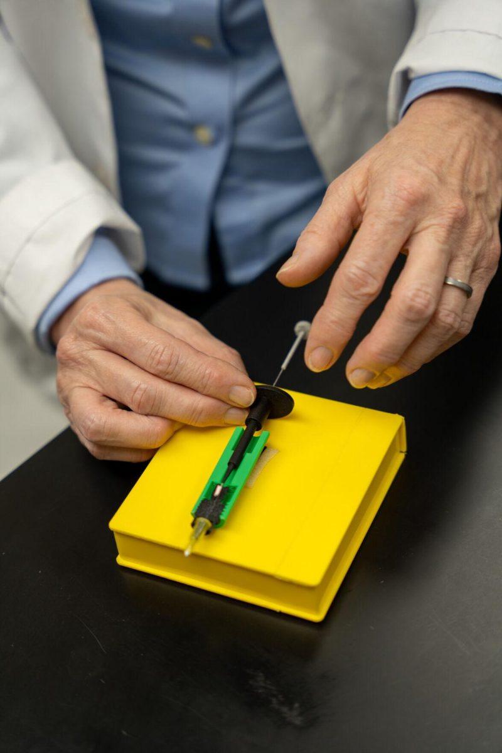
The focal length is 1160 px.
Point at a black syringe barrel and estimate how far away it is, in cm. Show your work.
Position in the image: (258, 418)
Opposite edges: (223, 479), (280, 388)
Span in the image = √((280 − 223)² + (479 − 388)²) = 107 px
Actual span ≈ 6.3 cm
Depth = focal length × actual span ÷ span in the image = 1160 × 6.3 ÷ 107 = 68.3 cm
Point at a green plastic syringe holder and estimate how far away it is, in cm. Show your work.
Position in the image: (236, 474)
Opposite edges: (196, 516), (263, 430)
Span in the image = √((263 − 196)² + (516 − 430)²) = 109 px
Actual span ≈ 6.2 cm
Depth = focal length × actual span ÷ span in the image = 1160 × 6.2 ÷ 109 = 66.0 cm
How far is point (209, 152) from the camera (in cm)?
100.9
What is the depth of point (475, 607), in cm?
60.6
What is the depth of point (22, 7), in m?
0.96
